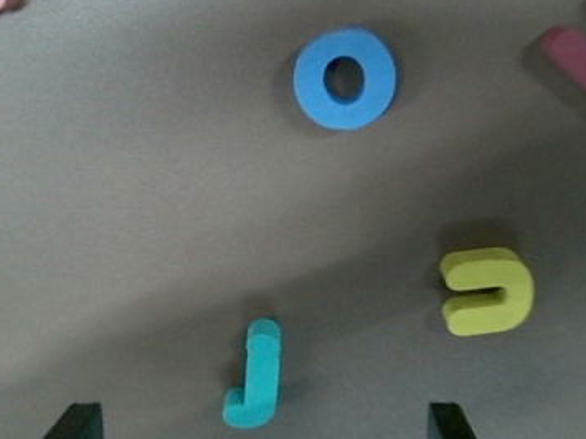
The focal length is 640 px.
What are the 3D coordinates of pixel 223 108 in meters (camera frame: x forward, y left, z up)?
(0.164, 0.018, 0.029)

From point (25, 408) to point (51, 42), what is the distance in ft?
0.36

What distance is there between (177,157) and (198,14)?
37 mm

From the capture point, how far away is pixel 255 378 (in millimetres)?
185

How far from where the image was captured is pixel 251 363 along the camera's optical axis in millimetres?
184

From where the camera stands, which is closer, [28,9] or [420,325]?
[28,9]

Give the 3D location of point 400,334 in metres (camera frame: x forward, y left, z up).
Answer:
(0.190, -0.032, -0.034)

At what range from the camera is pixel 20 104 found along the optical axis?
6.39 inches

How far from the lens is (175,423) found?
0.654 feet

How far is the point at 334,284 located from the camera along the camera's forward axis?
184mm

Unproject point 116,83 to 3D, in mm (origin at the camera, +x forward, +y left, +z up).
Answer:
(161, 45, 35)

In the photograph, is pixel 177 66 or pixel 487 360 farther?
pixel 487 360

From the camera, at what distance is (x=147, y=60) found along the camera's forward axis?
0.16 m

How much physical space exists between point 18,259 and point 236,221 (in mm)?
61

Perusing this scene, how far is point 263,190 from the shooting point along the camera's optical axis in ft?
0.57

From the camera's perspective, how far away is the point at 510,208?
17.6cm

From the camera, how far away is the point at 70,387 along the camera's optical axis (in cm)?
19.4

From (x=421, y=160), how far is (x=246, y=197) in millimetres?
48

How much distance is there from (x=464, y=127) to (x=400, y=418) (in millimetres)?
93

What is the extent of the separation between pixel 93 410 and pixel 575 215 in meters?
0.14

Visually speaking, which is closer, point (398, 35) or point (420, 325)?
point (398, 35)
